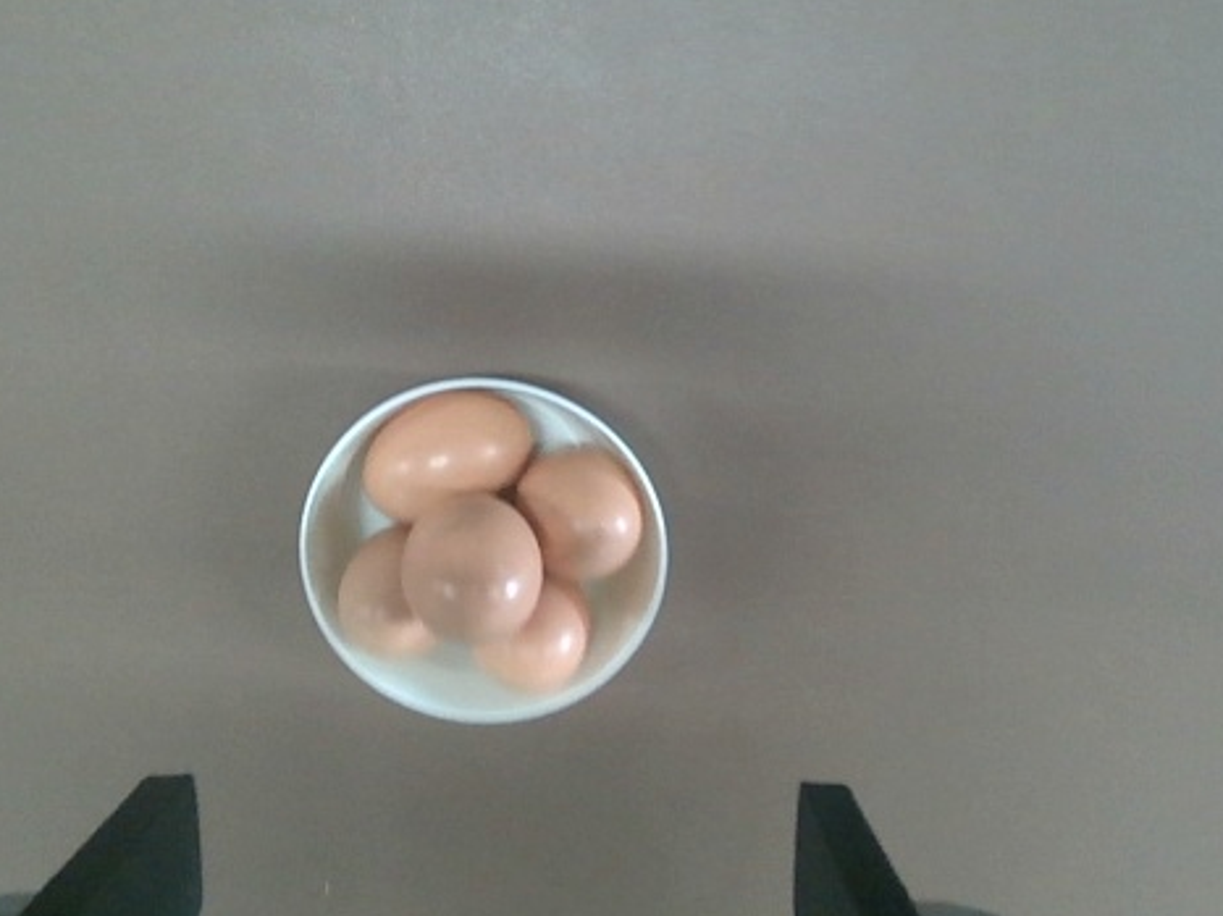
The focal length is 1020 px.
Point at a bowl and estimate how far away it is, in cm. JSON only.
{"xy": [439, 683], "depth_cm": 34.9}
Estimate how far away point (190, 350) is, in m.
0.357
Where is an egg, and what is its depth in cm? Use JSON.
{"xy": [460, 439], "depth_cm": 32.8}
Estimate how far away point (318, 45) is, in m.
0.331
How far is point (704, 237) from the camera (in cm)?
34.9
